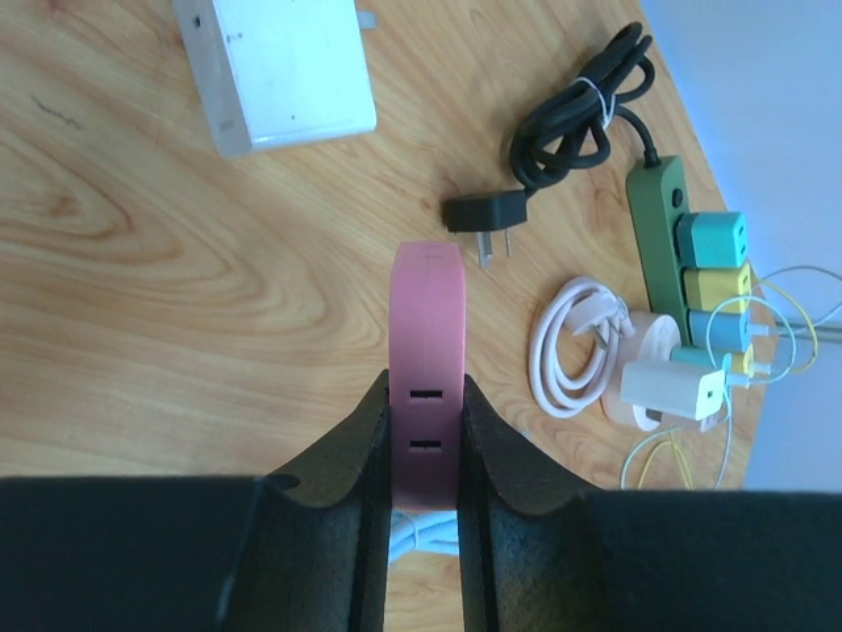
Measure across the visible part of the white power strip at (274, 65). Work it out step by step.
Actual size ≈ 6.0 cm
Edge pixels: (195, 80), (362, 49)
Size in the image = sqrt((362 - 195)^2 + (80 - 49)^2) = 170 px
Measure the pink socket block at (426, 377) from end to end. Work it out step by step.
Actual size ≈ 6.3 cm
Edge pixels: (426, 242), (426, 508)
Size in the image = 508 - 242 = 266 px
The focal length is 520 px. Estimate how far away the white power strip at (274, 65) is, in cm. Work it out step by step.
Depth = focal length * actual size / size in the image = 520 * 6.0 / 170 = 18.4 cm
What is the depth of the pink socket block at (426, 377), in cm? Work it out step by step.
Depth = focal length * actual size / size in the image = 520 * 6.3 / 266 = 12.3 cm
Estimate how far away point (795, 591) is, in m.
0.030
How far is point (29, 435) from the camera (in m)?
0.157
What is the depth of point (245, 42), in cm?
16.1
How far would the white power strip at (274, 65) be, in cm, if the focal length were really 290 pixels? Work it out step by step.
Depth = focal length * actual size / size in the image = 290 * 6.0 / 170 = 10.2 cm
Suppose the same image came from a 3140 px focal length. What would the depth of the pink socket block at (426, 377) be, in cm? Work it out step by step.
Depth = focal length * actual size / size in the image = 3140 * 6.3 / 266 = 74.4 cm
